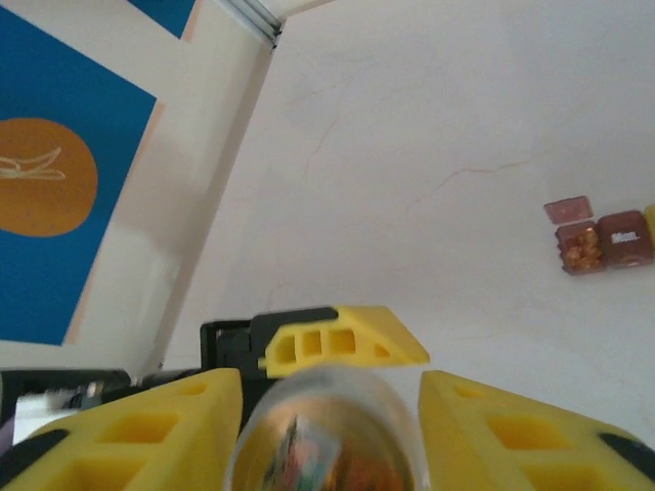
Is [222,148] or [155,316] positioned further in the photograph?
[222,148]

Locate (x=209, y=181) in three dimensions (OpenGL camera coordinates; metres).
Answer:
(-0.214, 0.118, -0.741)

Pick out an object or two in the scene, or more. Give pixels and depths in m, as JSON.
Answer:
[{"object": "containers", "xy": [599, 237], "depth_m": 0.297}]

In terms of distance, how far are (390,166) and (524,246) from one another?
181 millimetres

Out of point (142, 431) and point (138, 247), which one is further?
point (138, 247)

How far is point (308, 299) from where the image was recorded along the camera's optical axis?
0.49 metres

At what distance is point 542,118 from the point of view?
373mm

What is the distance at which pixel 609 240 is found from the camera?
0.956ft

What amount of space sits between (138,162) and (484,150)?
0.52 m

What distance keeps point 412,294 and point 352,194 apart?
15.3 cm

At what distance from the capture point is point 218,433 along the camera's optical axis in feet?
0.26

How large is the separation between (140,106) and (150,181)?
0.388ft

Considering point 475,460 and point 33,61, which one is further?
point 33,61

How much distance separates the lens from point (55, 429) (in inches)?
2.56

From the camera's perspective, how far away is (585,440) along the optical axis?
6.2 cm

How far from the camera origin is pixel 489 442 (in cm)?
6.2

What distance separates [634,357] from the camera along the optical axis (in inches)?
11.06

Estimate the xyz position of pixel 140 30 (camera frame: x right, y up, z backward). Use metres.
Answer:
(-0.287, 0.335, -0.618)
